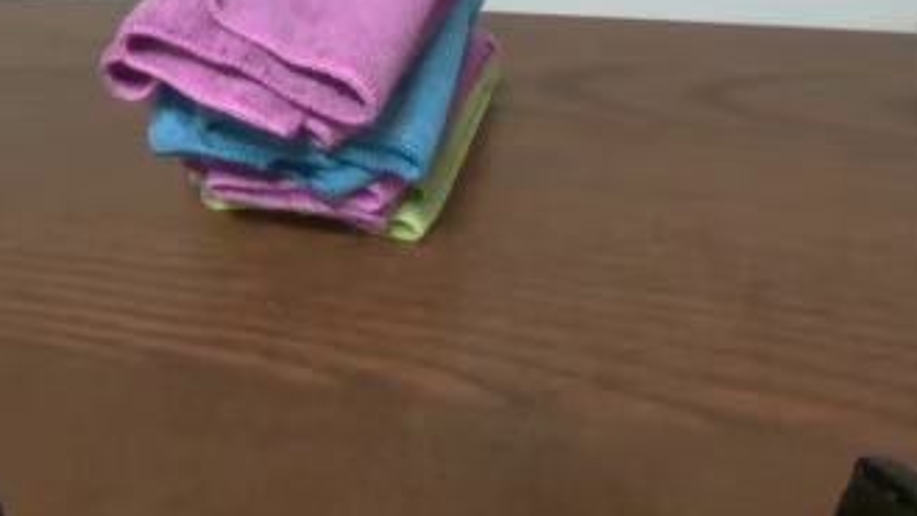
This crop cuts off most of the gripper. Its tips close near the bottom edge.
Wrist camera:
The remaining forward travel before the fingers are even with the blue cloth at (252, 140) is 27.4 centimetres.
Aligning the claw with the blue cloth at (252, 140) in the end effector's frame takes 6.5 centimetres to the left and 7.9 centimetres down.
